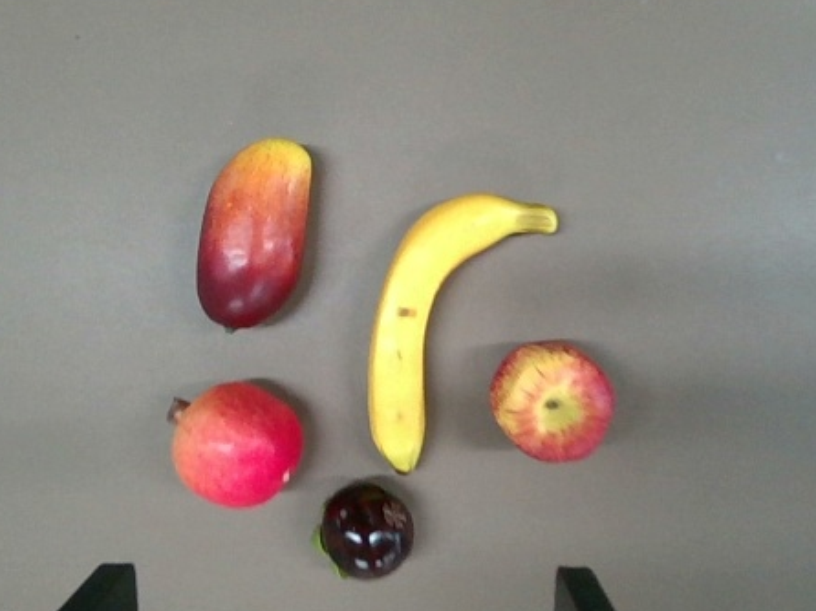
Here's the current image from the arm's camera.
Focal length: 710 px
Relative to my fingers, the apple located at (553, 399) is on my right.
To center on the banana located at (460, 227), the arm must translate right.
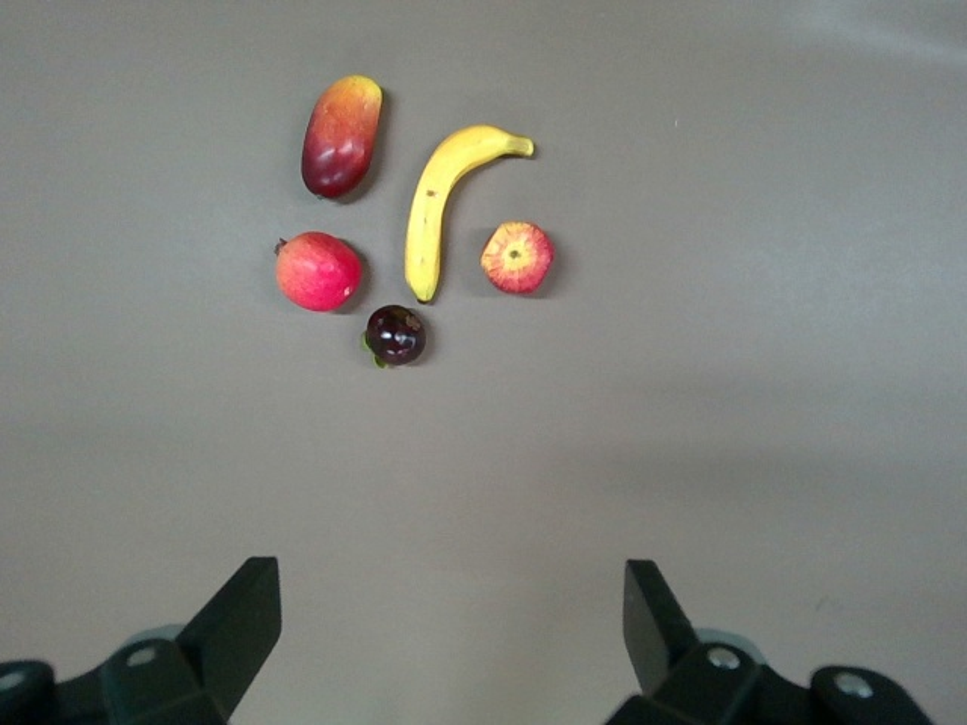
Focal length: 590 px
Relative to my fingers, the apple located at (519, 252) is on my right.
